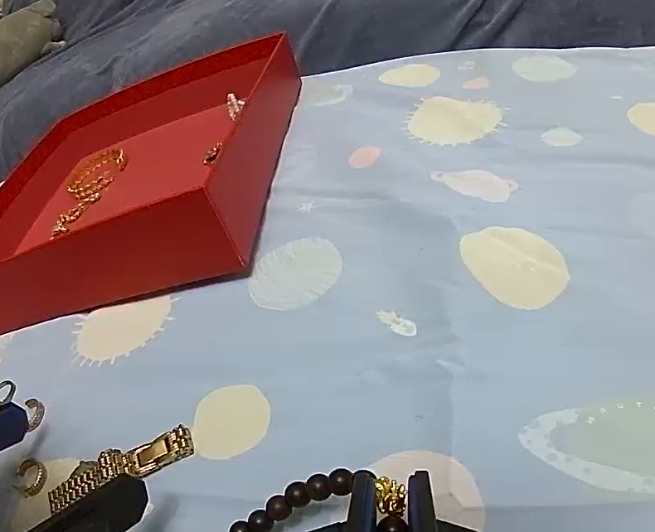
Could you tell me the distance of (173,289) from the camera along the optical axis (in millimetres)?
256

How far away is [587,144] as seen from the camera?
257 millimetres

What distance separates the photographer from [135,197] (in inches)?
13.81

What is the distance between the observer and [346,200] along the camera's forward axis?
0.268 metres

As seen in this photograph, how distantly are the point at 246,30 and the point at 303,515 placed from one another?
2.693ft

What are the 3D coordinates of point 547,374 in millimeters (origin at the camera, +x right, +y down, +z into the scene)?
(76, 36, 161)

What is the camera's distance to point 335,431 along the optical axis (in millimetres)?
169

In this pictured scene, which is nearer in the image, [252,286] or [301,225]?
[252,286]

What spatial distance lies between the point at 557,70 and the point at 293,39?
0.554 m

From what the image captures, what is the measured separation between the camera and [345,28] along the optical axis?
2.515ft

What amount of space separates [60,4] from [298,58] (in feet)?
3.352

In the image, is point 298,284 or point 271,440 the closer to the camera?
point 271,440

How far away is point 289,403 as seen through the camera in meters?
0.184

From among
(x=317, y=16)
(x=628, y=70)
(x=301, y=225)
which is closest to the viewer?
(x=301, y=225)

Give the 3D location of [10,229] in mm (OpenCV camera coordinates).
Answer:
(-260, -40, 361)

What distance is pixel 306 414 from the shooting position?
0.178 m

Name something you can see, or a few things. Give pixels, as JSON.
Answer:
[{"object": "bead bracelet", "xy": [298, 494]}]

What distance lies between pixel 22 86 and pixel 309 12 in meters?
0.697
